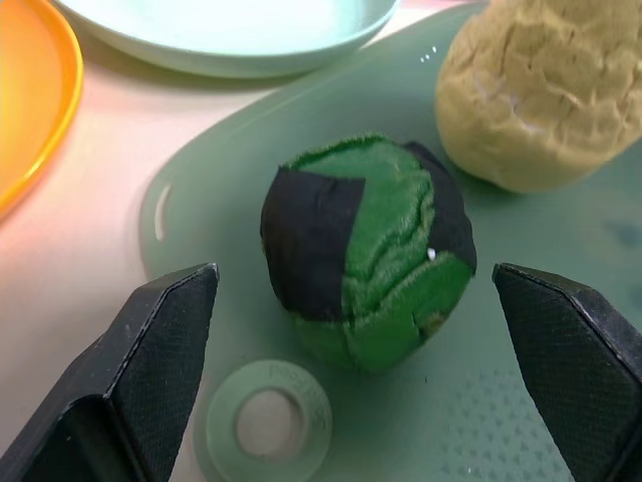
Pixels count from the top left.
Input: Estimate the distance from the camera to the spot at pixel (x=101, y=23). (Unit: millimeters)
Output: 156 mm
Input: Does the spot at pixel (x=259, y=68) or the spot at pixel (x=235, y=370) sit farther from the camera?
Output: The spot at pixel (x=259, y=68)
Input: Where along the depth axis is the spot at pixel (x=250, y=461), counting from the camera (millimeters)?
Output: 100 mm
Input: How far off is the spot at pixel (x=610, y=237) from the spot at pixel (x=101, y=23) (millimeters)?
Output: 221 mm
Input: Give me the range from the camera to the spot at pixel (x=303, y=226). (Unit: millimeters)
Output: 87 mm
